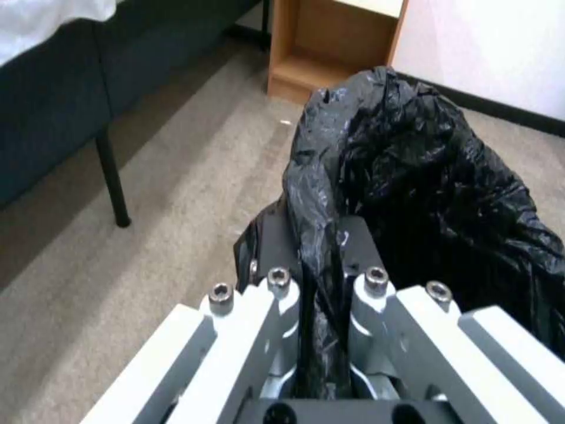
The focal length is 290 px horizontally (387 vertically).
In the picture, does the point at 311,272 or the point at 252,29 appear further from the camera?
the point at 252,29

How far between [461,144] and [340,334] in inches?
4.60

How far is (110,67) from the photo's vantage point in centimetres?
46.6

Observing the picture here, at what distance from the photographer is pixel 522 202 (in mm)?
157

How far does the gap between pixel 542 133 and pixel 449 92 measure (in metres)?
0.389

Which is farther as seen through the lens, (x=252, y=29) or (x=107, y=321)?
(x=252, y=29)

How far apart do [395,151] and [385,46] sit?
3.798 feet

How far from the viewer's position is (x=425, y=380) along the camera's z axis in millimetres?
72

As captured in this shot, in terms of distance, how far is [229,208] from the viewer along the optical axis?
26.88 inches

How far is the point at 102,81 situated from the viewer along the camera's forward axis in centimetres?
45.9

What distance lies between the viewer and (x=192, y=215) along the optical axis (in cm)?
65.7

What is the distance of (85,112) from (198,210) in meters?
0.278

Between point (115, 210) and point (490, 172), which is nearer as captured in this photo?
point (490, 172)

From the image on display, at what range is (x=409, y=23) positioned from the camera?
1.156 m

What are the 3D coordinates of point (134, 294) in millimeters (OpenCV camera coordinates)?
(-272, 114, 526)

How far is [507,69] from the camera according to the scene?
1.126 metres

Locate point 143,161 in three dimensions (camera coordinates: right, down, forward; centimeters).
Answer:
(-36.6, -9.9, 75.3)
